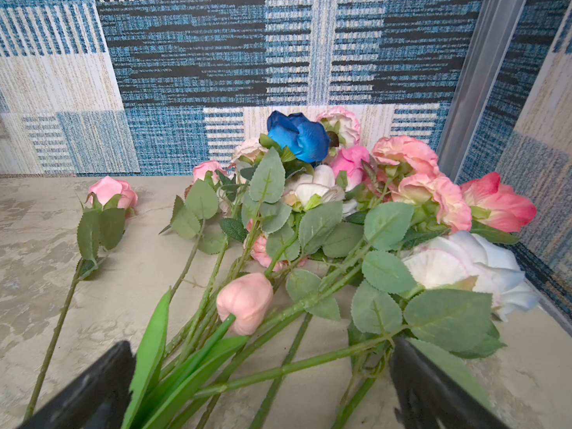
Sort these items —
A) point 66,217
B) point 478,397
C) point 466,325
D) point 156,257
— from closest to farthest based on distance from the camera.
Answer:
point 478,397, point 466,325, point 156,257, point 66,217

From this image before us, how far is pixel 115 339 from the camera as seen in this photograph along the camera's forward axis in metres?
0.219

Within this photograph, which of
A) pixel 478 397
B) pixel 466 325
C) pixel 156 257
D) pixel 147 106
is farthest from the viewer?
pixel 147 106

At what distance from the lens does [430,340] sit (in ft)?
0.607

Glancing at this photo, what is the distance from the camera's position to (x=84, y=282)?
266 mm

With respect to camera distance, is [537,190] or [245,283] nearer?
[245,283]

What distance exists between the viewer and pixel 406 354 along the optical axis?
9.1 centimetres

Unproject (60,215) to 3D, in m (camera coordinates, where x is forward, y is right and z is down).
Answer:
(0.361, -0.336, 0.002)

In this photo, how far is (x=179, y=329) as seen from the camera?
0.230 meters

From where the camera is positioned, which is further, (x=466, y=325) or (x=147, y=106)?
(x=147, y=106)

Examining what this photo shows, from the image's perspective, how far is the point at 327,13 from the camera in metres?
0.383

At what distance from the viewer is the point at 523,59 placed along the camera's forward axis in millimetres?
359

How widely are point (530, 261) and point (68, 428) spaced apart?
0.462 m

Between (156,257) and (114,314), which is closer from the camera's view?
(114,314)

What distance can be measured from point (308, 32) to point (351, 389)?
424 millimetres

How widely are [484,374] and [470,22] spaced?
42.6 centimetres

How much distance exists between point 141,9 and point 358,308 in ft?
1.550

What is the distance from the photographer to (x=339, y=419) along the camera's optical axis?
185 millimetres

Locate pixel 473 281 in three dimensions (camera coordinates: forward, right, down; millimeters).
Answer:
(204, 133, 45)

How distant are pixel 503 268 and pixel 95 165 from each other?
61.7cm

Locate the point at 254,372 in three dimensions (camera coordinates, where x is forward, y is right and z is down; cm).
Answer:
(20.6, -2.5, 11.5)

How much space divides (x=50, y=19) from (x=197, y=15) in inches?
9.00

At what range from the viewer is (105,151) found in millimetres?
471
